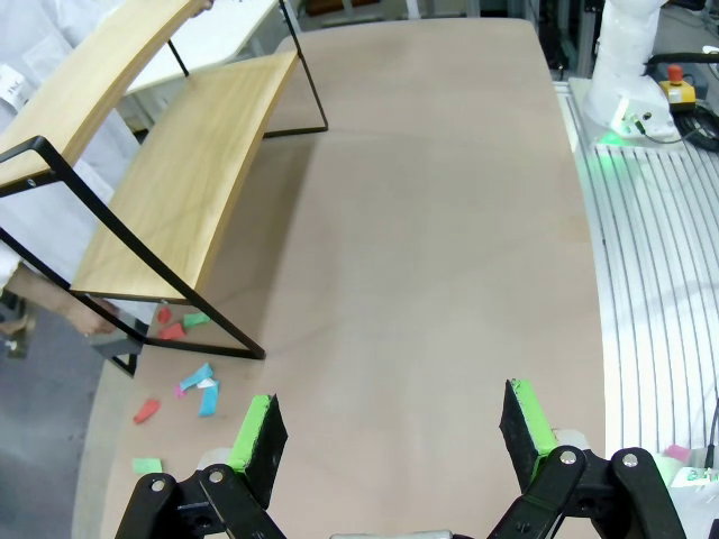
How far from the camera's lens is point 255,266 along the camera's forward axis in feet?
1.81

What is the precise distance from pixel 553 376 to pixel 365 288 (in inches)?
9.61

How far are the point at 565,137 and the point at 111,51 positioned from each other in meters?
0.61

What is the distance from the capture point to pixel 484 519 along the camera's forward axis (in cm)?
34.2

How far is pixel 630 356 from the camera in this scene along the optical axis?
513 mm

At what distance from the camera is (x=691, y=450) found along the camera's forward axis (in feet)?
1.33

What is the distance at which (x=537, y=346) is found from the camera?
41.8 cm

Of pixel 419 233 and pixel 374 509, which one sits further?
pixel 419 233

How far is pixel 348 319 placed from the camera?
483 mm

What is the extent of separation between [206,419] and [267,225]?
287 millimetres

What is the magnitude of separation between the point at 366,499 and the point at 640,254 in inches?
22.84

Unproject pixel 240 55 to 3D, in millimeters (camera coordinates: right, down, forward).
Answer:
(-390, -702, 1124)

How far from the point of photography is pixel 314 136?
665 mm

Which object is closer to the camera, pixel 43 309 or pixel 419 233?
pixel 419 233

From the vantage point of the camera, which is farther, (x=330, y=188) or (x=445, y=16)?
(x=445, y=16)

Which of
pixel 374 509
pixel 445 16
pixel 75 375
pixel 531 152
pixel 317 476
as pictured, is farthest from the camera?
pixel 445 16

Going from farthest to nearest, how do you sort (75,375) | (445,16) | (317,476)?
(445,16), (75,375), (317,476)

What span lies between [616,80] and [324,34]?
670 mm

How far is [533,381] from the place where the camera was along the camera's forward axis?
0.40m

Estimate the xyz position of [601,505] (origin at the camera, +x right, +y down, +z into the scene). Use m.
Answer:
(0.062, 0.060, 0.082)

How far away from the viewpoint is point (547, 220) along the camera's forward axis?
1.614 ft

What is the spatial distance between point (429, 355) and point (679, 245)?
52.7 cm

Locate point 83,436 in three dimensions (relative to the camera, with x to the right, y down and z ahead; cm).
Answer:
(-125.3, 71.3, 141.8)
